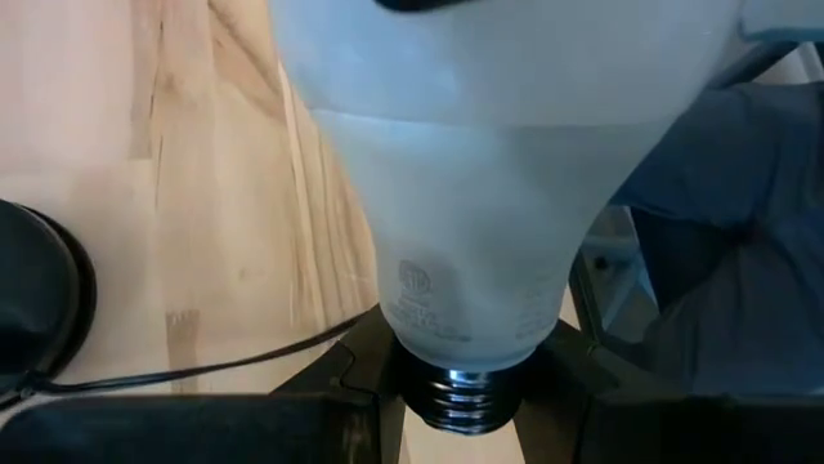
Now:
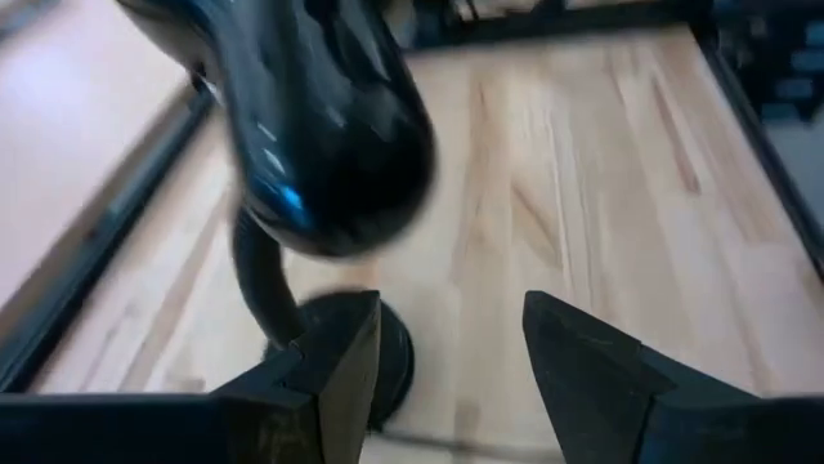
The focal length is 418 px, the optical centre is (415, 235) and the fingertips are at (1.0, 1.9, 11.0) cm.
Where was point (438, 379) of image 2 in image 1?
[133, 298]
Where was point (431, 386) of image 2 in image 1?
[125, 309]
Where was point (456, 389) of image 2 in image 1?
[162, 302]
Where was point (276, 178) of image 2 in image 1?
out of view
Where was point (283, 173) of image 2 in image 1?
out of view
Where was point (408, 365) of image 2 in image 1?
[84, 289]
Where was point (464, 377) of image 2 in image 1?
[171, 282]
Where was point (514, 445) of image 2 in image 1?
[247, 350]
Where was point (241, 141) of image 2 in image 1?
out of view
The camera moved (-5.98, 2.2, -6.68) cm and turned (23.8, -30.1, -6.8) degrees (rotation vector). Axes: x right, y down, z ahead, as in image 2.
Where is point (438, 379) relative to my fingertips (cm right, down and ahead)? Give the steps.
In image 1: (133, 298)
Lens distortion: small
Corrected for the turn = (133, 298) rotated by (-23.8, 30.1, 6.8) degrees = (356, 448)
Shift in x = 356 − 438 = -82 px
Pixels from centre = 356 − 415 = -59 px
Depth = (focal length × move right − pixels from centre × move ahead) ÷ shift = (418 × (-5.98) − (-59) × (-6.68)) ÷ (-82) = (-2499.64 − 394.12) ÷ (-82) = -2893.76 ÷ (-82) = 35.3 cm
Right of the camera = (x − centre x) × depth ÷ focal length = (438 − 415) × 35.3 ÷ 418 = 1.9 cm
Down from the camera = (y − centre y) × depth ÷ focal length = (379 − 235) × 35.3 ÷ 418 = 12.2 cm
Offset = (right, down, depth) − fingertips = (1.9, 12.2, 35.3) − (1.0, 1.9, 11.0) = (0.9, 10.3, 24.3) cm
Is that point where the fingertips would close? no
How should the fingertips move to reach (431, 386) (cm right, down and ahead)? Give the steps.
In image 1: (125, 309)
Lens distortion: small
Corrected for the turn = (125, 309) rotated by (-23.8, 30.1, 6.8) degrees = (348, 457)
Shift in x = 348 − 431 = -83 px
Pixels from centre = 348 − 415 = -67 px
Depth = (focal length × move right − pixels from centre × move ahead) ÷ shift = (418 × (-5.98) − (-67) × (-6.68)) ÷ (-83) = (-2499.64 − 447.56) ÷ (-83) = -2947.2 ÷ (-83) = 35.5 cm
Right of the camera = (x − centre x) × depth ÷ focal length = (431 − 415) × 35.5 ÷ 418 = 1.4 cm
Down from the camera = (y − centre y) × depth ÷ focal length = (386 − 235) × 35.5 ÷ 418 = 12.8 cm
Offset = (right, down, depth) − fingertips = (1.4, 12.8, 35.5) − (1.0, 1.9, 11.0) = (0.4, 10.9, 24.5) cm
Is that point where the fingertips would close? no
